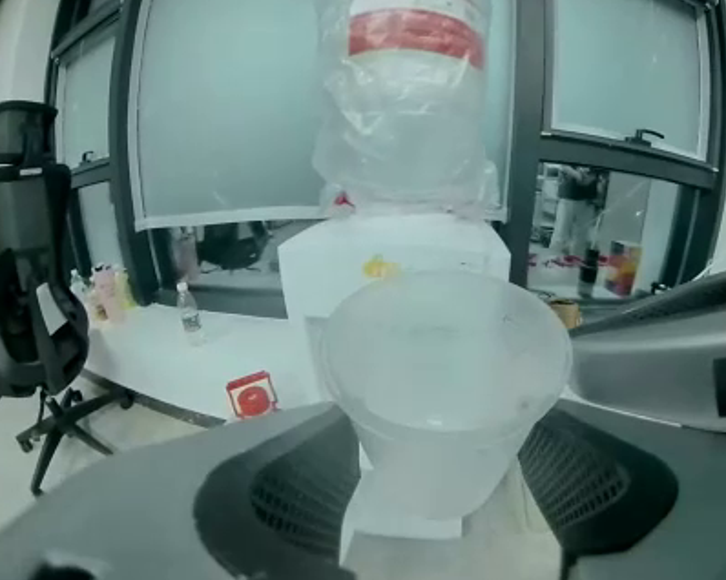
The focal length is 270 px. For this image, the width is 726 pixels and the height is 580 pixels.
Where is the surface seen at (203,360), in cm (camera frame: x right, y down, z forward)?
(-53.1, 23.1, 89.7)

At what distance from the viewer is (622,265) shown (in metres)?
1.001

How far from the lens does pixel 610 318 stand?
78 mm

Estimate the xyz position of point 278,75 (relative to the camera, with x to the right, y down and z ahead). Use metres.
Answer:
(-0.339, -0.729, 0.827)

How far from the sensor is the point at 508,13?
543 mm

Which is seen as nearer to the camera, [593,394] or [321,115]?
[593,394]

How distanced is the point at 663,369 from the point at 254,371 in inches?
35.10

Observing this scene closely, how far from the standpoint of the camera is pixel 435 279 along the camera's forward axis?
0.321 ft

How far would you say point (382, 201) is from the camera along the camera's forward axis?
1.185 ft

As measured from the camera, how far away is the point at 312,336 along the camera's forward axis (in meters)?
0.402

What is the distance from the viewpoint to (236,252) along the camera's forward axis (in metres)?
1.243

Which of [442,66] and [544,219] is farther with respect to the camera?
[544,219]

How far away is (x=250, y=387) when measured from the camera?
1.886ft

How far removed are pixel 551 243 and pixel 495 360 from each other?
1.235 m

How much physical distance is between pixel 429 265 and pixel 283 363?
2.163ft

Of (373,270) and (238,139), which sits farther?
(238,139)

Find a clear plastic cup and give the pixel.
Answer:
(440,396)

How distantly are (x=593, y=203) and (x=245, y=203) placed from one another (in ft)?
4.833
